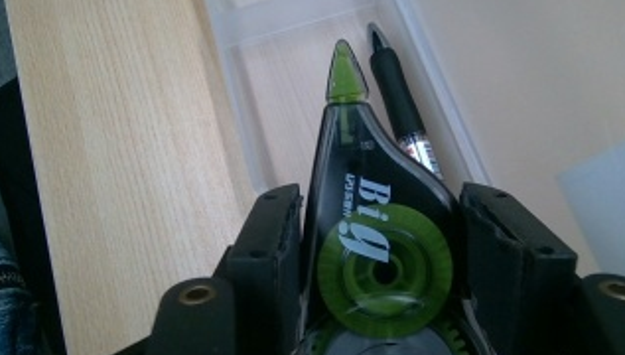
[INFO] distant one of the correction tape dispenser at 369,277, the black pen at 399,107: The black pen
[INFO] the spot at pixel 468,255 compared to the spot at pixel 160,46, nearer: The spot at pixel 468,255
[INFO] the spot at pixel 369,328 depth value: 3.4 inches
